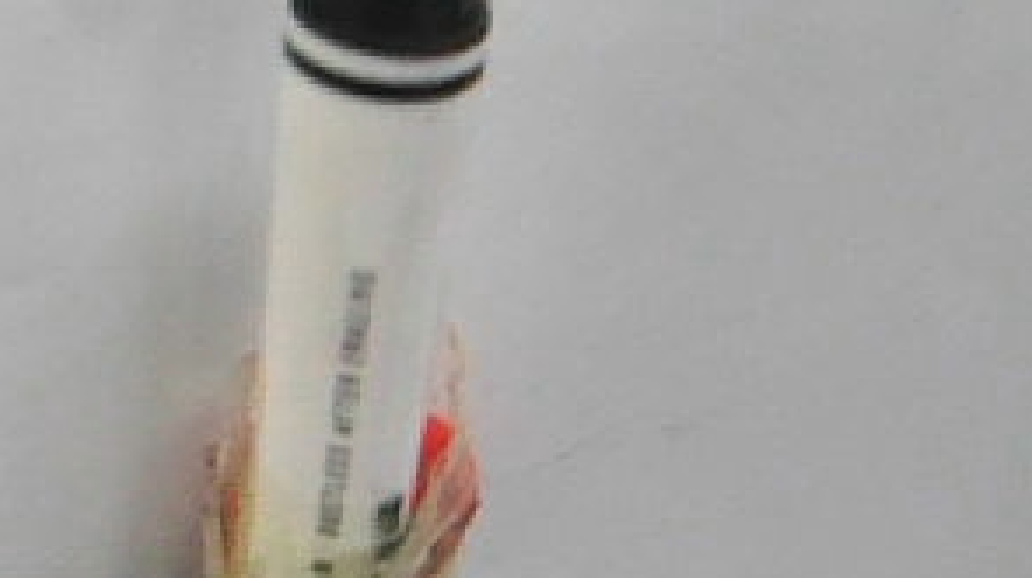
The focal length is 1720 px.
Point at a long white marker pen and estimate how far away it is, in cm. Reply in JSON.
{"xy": [386, 1], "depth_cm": 12.7}
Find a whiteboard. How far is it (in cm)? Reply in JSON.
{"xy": [977, 253], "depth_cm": 20.6}
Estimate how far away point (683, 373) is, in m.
0.199
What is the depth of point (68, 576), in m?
0.183
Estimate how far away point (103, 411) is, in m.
0.170
